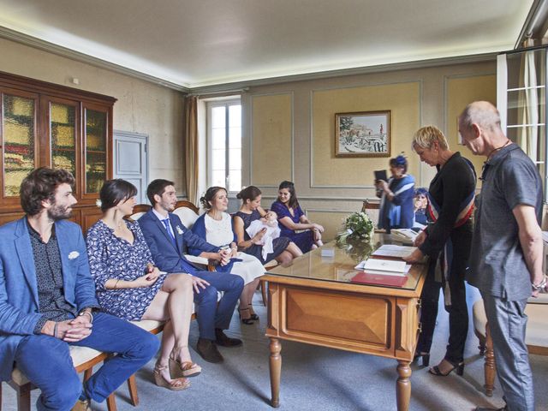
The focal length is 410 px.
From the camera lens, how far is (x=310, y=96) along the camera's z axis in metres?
6.52

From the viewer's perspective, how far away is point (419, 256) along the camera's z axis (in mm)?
2172

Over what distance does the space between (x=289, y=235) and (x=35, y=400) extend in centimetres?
261

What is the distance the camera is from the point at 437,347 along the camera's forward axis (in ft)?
9.36

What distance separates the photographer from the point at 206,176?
7680 mm

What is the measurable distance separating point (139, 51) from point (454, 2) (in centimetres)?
407

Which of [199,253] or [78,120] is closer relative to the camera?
[199,253]

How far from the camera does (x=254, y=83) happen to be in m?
6.82

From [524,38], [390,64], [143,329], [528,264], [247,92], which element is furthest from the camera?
[247,92]

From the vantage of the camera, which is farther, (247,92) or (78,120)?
(247,92)

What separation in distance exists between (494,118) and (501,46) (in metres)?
4.59

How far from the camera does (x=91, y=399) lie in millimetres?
1866

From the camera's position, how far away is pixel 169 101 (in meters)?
7.16

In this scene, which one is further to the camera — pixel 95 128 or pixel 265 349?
pixel 95 128

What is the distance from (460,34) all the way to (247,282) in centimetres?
421

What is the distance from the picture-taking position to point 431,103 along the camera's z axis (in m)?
5.82

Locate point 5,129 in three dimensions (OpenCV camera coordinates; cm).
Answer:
(-274, -77, 415)

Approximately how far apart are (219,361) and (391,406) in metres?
1.07

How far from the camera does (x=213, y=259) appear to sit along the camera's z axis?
9.88 feet

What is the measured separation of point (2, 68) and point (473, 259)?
5216mm

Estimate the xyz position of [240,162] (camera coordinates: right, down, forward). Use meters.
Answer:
(-0.62, -0.79, 7.41)

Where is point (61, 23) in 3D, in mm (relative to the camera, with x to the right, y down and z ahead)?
(-2488, -2128, 4746)

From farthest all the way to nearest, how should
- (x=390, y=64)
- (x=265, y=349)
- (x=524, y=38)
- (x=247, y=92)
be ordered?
(x=247, y=92), (x=390, y=64), (x=524, y=38), (x=265, y=349)
